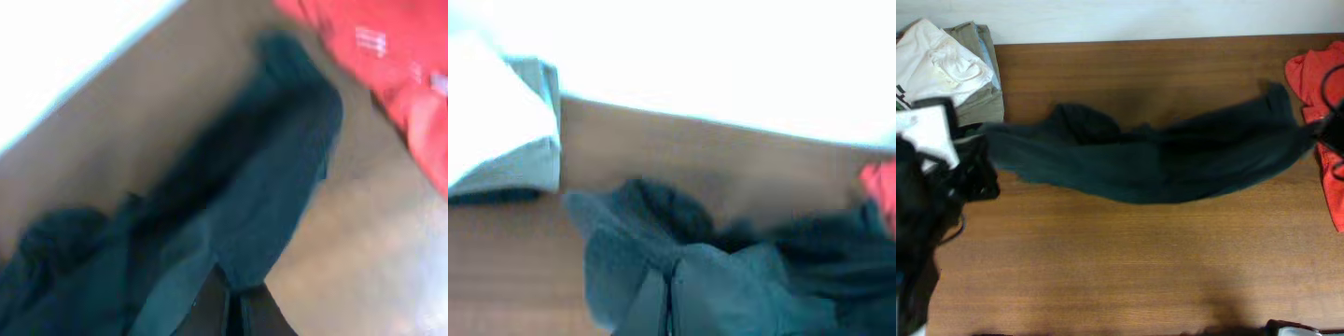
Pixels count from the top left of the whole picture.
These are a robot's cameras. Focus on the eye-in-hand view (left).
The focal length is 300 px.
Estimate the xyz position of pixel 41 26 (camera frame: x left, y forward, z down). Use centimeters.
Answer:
(28.3, 47.4, -22.0)

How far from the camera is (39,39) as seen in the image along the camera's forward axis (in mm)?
491

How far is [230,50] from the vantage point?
471 mm

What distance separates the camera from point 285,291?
400 mm

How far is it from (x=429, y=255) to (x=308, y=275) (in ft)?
0.470

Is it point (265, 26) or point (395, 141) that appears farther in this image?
point (265, 26)

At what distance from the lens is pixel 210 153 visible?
45.7cm

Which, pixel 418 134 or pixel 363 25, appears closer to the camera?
pixel 418 134

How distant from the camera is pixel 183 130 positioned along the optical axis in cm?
48.7

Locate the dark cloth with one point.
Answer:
(236, 187)

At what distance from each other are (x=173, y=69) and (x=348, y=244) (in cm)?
38.0

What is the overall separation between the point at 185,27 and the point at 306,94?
0.799 feet

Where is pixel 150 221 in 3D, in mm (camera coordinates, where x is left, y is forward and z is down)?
(112, 470, 82)

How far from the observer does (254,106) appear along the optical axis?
44.3 cm

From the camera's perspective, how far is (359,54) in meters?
0.387

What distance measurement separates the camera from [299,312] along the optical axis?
39.1 cm

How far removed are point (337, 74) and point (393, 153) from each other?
12.9 centimetres

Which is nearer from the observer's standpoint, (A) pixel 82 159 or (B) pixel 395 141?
(B) pixel 395 141
